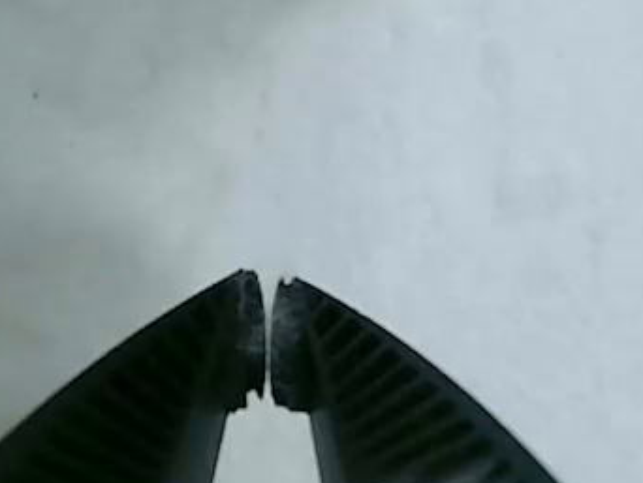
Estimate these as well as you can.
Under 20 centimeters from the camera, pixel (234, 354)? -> yes
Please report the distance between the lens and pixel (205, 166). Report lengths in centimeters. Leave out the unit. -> 16.4
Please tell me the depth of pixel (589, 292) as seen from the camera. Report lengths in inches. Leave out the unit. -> 7.3
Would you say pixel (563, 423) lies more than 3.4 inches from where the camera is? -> yes
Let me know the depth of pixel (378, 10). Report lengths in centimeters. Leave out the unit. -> 18.1
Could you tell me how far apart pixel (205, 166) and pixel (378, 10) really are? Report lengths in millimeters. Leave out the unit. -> 52
